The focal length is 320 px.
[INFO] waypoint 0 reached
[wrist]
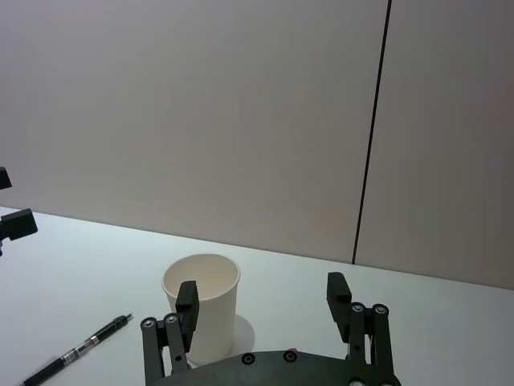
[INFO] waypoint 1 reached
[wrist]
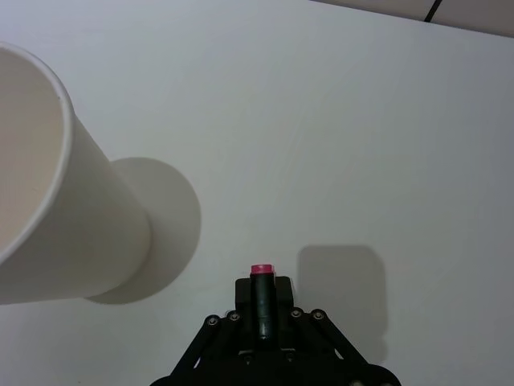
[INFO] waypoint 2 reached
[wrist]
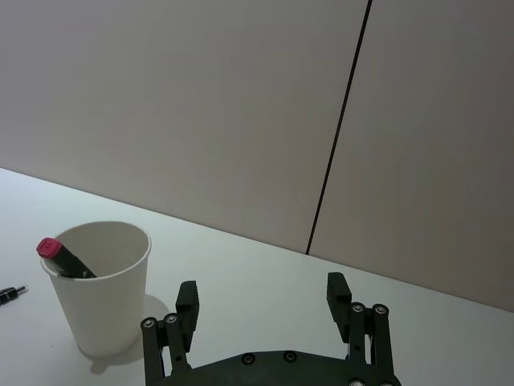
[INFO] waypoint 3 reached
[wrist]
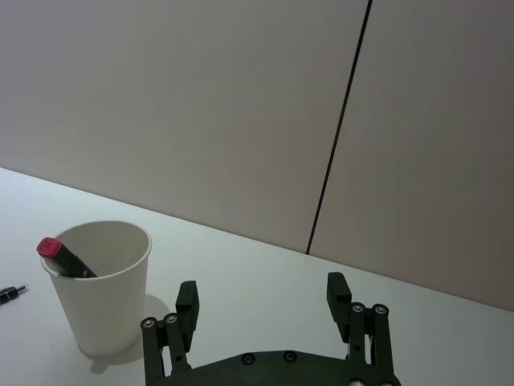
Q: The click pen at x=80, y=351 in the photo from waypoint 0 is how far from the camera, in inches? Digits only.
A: 17.8
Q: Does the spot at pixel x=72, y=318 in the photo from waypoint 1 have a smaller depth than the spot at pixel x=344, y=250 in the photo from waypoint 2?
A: yes
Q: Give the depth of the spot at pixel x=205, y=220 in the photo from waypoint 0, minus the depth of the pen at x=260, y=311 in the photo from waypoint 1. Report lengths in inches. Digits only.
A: 21.8
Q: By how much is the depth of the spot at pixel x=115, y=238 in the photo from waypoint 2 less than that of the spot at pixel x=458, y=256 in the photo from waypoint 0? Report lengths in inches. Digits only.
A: 8.9
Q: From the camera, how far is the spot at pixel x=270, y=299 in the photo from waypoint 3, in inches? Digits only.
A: 19.0
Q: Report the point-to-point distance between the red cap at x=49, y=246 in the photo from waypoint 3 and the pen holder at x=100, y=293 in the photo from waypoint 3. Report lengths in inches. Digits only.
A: 2.8
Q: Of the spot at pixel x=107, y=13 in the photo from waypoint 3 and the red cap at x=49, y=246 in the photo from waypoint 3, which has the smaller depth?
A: red cap at x=49, y=246 in the photo from waypoint 3
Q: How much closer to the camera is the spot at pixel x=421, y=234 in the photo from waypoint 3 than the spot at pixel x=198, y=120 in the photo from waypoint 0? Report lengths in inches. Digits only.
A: 3.5
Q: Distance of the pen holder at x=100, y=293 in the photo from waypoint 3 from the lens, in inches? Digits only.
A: 12.3
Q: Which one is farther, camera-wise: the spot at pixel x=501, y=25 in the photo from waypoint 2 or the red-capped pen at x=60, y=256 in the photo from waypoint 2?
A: spot at pixel x=501, y=25 in the photo from waypoint 2
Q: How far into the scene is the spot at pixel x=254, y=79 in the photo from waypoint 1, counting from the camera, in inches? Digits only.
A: 12.3
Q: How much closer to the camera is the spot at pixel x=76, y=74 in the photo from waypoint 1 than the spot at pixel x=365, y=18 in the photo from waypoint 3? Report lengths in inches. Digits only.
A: 4.0
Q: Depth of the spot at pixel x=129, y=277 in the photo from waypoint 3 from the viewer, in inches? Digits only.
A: 12.8
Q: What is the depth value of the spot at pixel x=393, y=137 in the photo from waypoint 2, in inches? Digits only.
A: 18.6
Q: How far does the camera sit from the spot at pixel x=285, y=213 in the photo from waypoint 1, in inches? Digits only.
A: 10.9
